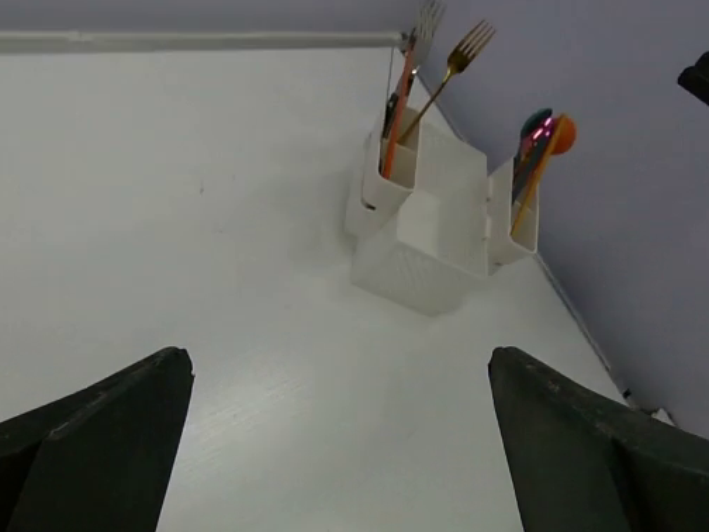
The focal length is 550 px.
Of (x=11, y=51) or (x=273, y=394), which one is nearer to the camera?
(x=273, y=394)

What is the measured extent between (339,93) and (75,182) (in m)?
0.398

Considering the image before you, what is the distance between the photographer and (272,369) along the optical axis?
21.14 inches

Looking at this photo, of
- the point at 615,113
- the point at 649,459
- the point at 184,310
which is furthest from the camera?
the point at 615,113

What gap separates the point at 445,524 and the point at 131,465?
0.509 metres

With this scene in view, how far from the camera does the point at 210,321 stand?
530 millimetres

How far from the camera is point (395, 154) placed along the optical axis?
23.57 inches

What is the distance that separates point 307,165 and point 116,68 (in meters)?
0.239

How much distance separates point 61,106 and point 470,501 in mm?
590

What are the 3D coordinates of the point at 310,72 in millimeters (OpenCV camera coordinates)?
(-62, -271, 788)

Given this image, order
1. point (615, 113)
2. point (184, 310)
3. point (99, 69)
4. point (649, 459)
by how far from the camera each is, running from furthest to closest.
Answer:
1. point (615, 113)
2. point (99, 69)
3. point (184, 310)
4. point (649, 459)

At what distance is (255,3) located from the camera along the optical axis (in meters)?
0.731

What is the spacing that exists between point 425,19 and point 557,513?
564 mm

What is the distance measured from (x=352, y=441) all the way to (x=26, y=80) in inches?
19.13

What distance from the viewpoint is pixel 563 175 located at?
83.9 centimetres

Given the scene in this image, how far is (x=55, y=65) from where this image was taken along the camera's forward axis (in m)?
0.586

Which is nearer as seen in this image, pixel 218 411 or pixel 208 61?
pixel 218 411

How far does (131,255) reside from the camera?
524mm

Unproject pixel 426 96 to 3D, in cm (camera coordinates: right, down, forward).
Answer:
(11.9, -27.7, 91.6)

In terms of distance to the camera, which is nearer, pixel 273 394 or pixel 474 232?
pixel 273 394

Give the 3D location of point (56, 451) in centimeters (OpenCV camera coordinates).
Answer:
(-4.6, 2.9, 8.4)

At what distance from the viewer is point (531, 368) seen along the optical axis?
0.391 feet

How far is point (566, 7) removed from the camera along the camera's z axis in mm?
777
